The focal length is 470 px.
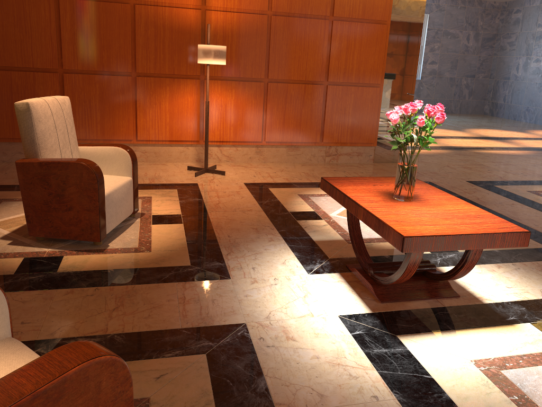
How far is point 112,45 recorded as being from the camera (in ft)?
17.7

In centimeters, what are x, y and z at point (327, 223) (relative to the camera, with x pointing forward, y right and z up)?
(398, 48, -33)

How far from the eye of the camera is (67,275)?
9.19ft

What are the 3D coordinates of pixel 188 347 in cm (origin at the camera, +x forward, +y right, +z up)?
(217, -38, -75)

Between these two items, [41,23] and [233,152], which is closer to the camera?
[41,23]

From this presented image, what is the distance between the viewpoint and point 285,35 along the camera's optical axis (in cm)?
582

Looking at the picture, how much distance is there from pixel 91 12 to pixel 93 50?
1.33ft

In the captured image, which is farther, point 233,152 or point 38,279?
point 233,152

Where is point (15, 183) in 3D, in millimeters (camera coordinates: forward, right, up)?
(4657, -2541, 16)

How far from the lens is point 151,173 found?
5359 mm

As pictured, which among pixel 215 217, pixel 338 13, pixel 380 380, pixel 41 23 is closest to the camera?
pixel 380 380

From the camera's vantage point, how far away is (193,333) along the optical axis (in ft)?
7.50

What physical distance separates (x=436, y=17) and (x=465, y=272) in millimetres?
13361

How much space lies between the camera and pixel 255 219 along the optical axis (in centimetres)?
399

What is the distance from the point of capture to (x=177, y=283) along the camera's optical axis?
2.79 m

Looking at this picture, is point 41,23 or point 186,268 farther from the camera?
point 41,23

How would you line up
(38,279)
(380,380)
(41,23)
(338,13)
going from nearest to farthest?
(380,380) < (38,279) < (41,23) < (338,13)

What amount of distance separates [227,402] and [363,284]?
4.32ft

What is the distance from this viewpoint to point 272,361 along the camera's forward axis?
6.92ft

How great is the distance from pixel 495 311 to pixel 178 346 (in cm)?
177

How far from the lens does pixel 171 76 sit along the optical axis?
18.5 ft

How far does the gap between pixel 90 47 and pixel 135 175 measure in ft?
7.75

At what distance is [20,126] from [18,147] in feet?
8.68
